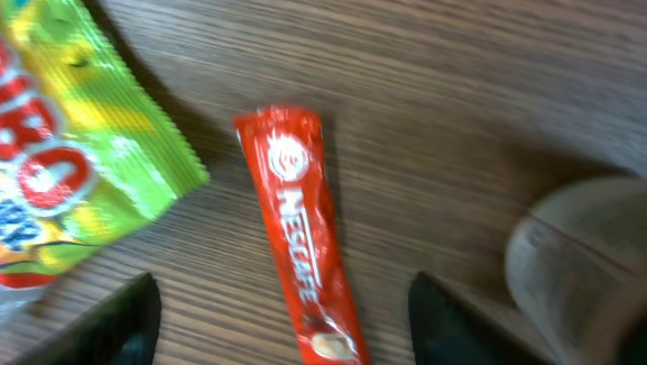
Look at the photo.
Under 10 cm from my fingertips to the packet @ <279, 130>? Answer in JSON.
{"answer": true}
